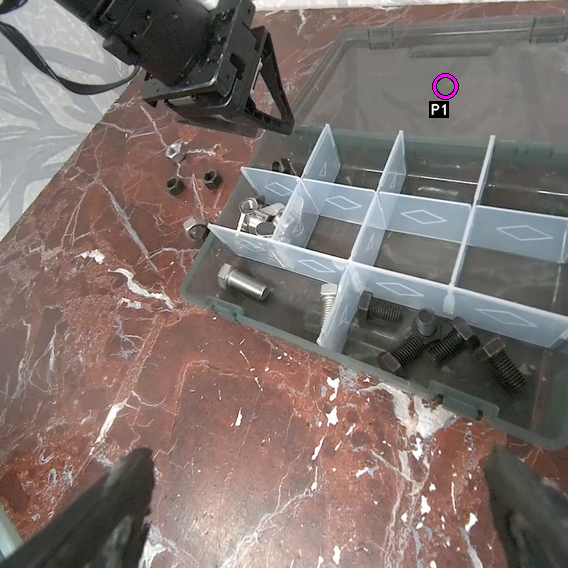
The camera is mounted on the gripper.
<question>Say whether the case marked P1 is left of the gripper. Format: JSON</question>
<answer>{"estimate": false}</answer>
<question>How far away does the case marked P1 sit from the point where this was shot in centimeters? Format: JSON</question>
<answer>{"estimate_cm": 37.3}</answer>
